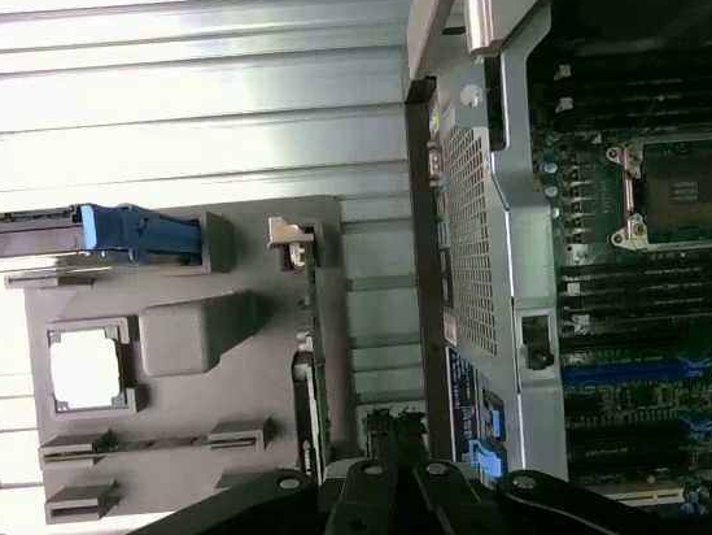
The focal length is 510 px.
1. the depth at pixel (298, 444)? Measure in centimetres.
Approx. 27.5cm.
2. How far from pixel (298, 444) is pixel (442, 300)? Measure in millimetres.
Approx. 130mm.
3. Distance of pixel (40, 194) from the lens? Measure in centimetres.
Approx. 35.8cm.
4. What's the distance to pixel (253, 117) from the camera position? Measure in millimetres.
Approx. 354mm.
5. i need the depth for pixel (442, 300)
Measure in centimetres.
Approx. 33.4cm.
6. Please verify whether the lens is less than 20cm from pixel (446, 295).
No.
